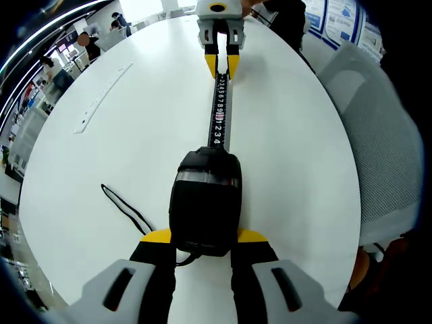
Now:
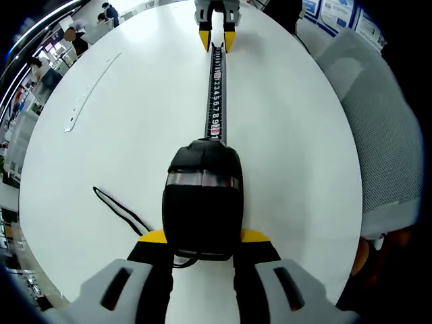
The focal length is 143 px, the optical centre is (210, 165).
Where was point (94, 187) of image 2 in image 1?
[102, 185]
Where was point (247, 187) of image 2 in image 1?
[247, 194]
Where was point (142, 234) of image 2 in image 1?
[145, 233]
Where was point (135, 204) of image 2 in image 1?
[140, 205]
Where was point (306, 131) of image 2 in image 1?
[305, 144]
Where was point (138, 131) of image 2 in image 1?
[149, 139]
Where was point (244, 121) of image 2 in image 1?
[247, 135]
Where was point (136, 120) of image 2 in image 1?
[147, 128]
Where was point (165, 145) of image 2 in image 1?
[173, 152]
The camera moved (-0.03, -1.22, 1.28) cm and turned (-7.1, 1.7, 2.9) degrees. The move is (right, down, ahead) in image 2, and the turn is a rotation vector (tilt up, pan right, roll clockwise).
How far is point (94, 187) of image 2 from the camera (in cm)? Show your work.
Match in image 1: (102, 185)
Lens distortion: too large to triangulate
Depth ≈ 14.9 cm
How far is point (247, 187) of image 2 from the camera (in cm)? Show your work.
Match in image 1: (247, 194)
Lens distortion: small
Corrected for the turn = (247, 194) rotated by (7.1, -1.7, -2.9) degrees = (243, 174)
Shift in y = 174 - 187 = -13 px
Pixels from centre = 174 - 165 = 9 px
Depth = (focal length · move down - pixels from centre · move ahead) / shift = (143 · (-1.22) - 9 · 1.28) / (-13) = (-174.46 - 11.52) / (-13) = -185.98 / (-13) = 14.3 cm
